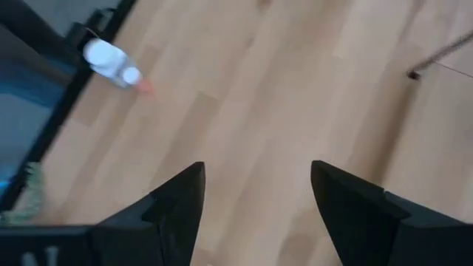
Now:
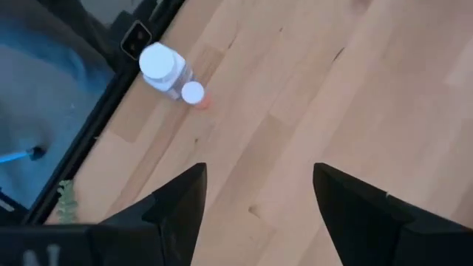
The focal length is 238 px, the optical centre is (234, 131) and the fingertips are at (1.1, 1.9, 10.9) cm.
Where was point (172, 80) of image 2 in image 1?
[114, 67]
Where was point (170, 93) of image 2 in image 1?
[116, 80]
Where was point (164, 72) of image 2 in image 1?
[106, 60]
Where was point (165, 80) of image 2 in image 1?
[108, 67]
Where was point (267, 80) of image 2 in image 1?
[196, 66]
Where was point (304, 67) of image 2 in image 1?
[223, 54]
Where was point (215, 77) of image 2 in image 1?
[155, 69]
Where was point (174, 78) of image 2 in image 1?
[115, 66]
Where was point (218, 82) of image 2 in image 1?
[158, 72]
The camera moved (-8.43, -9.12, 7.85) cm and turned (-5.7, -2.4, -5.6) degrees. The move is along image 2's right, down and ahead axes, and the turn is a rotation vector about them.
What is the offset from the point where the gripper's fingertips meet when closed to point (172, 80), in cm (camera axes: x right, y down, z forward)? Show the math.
Match in image 1: (114, 67)
Lens distortion: small
With the camera's turn undone = (114, 67) rotated by (5.7, 2.4, 5.6) degrees = (130, 31)
Disparity in y = 31 − 80 = -49 px
Pixels from centre = 31 − 131 = -100 px
Depth = (focal length × move down − pixels from centre × move ahead) ÷ disparity = (238 × (-9.12) − (-100) × 7.85) ÷ (-49) = (-2170.56 − (-785)) ÷ (-49) = -1385.56 ÷ (-49) = 28.3 cm
Right of the camera ≈ -7.4 cm
Down from the camera ≈ -6.2 cm
Offset = (right, down, depth) − fingertips = (-7.4, -6.2, 28.3) − (1.1, 1.9, 10.9) = (-8.5, -8.1, 17.4) cm
Between the fingers? no
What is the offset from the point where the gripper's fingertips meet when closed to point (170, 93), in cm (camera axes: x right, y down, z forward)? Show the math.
Match in image 1: (116, 80)
Lens distortion: small
With the camera's turn undone = (116, 80) rotated by (5.7, 2.4, 5.6) degrees = (132, 45)
Disparity in y = 45 − 93 = -48 px
Pixels from centre = 45 − 131 = -86 px
Depth = (focal length × move down − pixels from centre × move ahead) ÷ disparity = (238 × (-9.12) − (-86) × 7.85) ÷ (-48) = (-2170.56 − (-675.1)) ÷ (-48) = -1495.46 ÷ (-48) = 31.2 cm
Right of the camera ≈ -8.5 cm
Down from the camera ≈ -5.1 cm
Offset = (right, down, depth) − fingertips = (-8.5, -5.1, 31.2) − (1.1, 1.9, 10.9) = (-9.6, -7.0, 20.3) cm
Between the fingers? no
